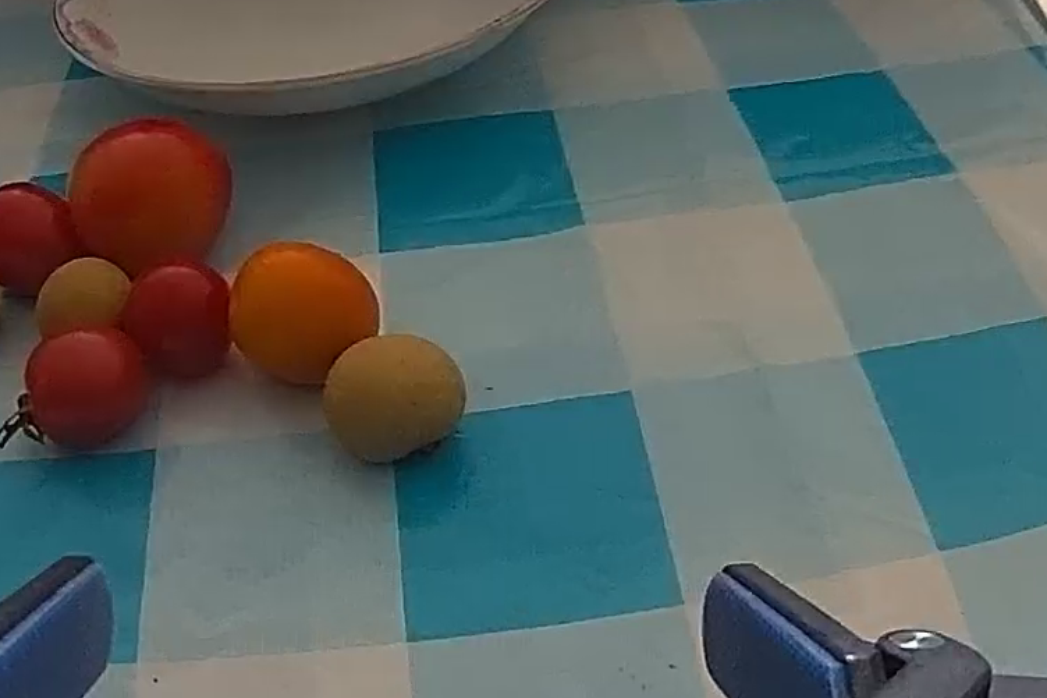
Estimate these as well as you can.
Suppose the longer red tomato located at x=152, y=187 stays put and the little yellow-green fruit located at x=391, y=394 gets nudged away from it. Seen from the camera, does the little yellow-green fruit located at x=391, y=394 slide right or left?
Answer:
right
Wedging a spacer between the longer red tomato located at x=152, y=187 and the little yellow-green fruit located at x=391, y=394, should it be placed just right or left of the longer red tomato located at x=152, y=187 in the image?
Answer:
right
